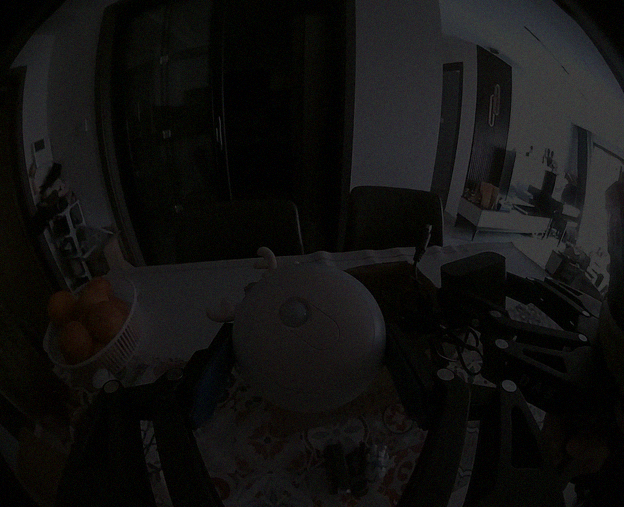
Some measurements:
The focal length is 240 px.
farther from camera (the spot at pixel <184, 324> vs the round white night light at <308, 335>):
the spot at pixel <184, 324>
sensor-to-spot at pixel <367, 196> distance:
30.5 in
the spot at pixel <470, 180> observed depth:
87.6 in
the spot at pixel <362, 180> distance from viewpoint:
53.3 in
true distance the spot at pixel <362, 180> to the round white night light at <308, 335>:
55.4 in
